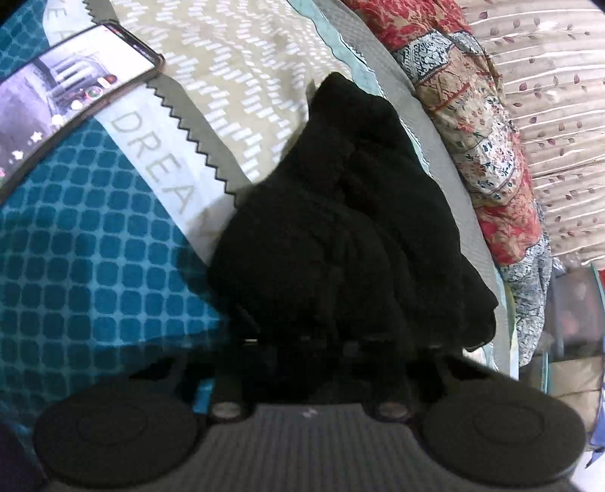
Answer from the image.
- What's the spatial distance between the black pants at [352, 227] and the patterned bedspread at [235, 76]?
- 14.3 centimetres.
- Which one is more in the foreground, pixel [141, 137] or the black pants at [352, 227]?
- Pixel [141, 137].
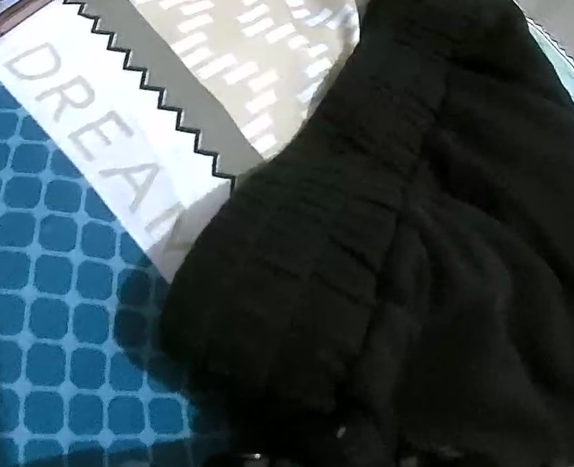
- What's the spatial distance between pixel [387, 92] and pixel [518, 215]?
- 6.9 centimetres.
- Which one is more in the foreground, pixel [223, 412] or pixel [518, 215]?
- Pixel [223, 412].
